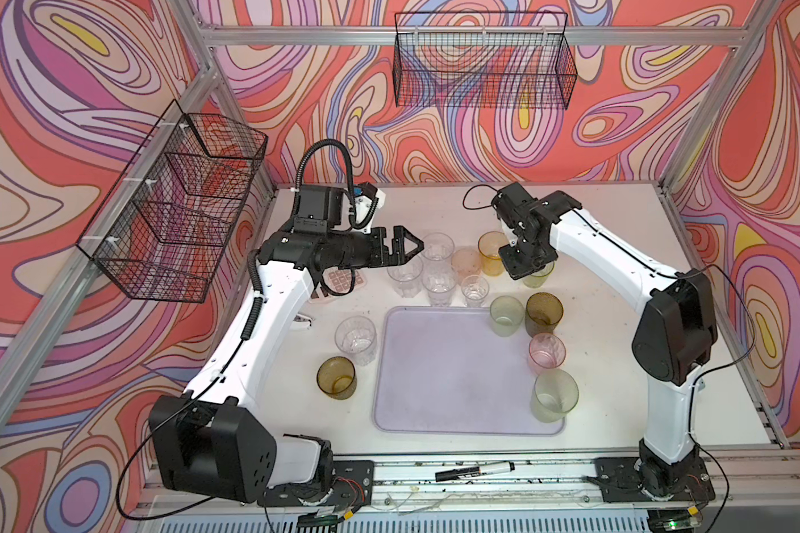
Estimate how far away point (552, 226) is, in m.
0.627
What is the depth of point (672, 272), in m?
0.531
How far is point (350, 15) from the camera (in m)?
0.904
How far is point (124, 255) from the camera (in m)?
0.673
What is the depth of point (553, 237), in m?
0.636
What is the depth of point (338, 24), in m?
0.916
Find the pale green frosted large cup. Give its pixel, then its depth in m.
(555, 392), 0.837 m
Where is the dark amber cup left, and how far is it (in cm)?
(337, 377), 85.7 cm
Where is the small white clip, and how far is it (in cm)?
(303, 323), 93.5 cm
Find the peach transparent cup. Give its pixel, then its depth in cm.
(466, 261), 100.6 cm
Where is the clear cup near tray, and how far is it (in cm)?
(356, 336), 91.6 cm
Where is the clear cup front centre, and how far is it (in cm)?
(439, 279), 100.5 cm
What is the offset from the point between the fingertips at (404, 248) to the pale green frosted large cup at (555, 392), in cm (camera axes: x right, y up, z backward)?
29.8, -29.4, -5.3
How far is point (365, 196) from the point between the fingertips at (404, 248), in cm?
13.2
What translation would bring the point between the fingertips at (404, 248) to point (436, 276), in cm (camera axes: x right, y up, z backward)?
5.2, -7.9, -21.1
